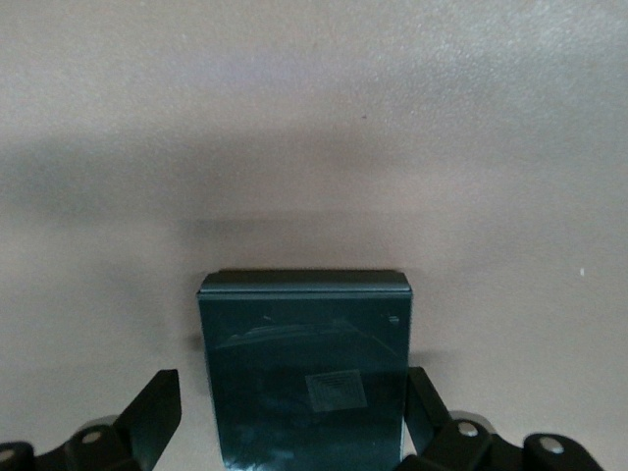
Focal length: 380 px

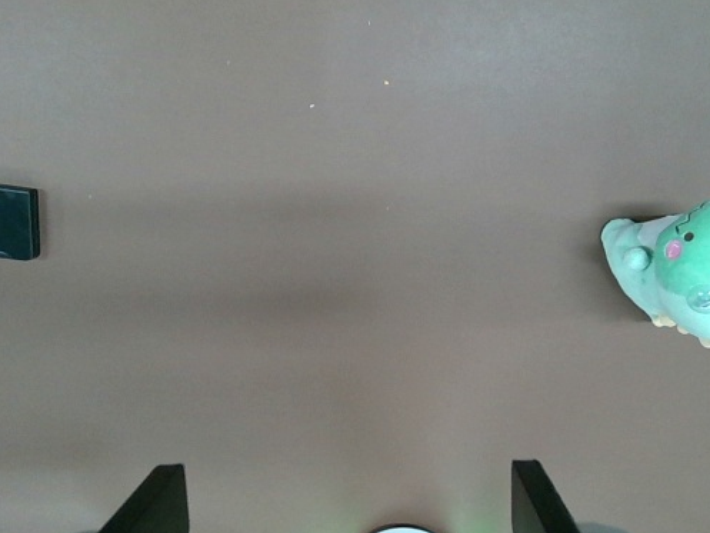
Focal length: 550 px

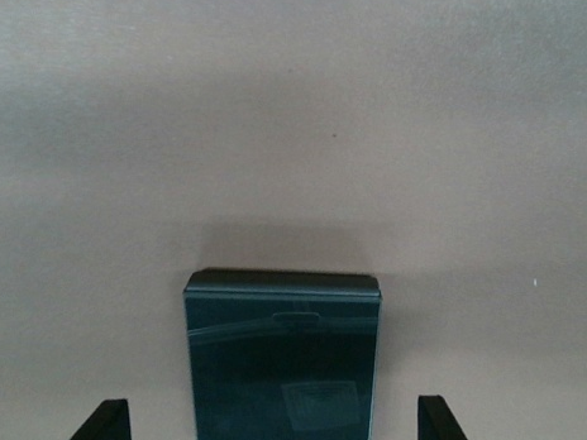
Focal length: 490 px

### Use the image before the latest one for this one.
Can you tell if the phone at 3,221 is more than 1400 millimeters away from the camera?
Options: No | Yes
No

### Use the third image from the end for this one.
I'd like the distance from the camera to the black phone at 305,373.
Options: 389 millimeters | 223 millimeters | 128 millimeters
128 millimeters

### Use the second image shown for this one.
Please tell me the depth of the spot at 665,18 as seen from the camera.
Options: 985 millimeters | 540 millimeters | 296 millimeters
540 millimeters

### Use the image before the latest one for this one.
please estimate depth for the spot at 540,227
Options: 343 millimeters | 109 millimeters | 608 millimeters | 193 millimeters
608 millimeters

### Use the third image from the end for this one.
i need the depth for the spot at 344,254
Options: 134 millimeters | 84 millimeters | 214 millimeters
134 millimeters

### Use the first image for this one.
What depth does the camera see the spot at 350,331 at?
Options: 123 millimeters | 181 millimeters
123 millimeters

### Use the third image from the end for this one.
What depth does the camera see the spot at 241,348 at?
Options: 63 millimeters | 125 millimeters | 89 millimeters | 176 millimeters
125 millimeters

